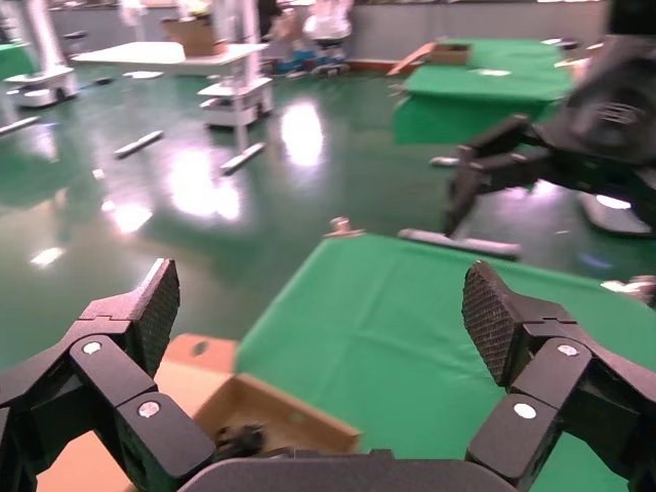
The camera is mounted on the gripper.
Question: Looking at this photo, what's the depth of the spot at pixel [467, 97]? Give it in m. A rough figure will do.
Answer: 1.64 m.

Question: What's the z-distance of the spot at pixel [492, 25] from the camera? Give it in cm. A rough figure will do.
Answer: 446 cm.

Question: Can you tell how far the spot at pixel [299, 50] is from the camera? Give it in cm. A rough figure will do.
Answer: 506 cm.

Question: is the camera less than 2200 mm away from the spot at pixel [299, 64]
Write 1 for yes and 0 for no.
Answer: 0

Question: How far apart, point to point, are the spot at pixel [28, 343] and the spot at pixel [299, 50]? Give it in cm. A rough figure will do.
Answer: 437 cm.

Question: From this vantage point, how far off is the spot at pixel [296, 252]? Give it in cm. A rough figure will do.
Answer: 220 cm.

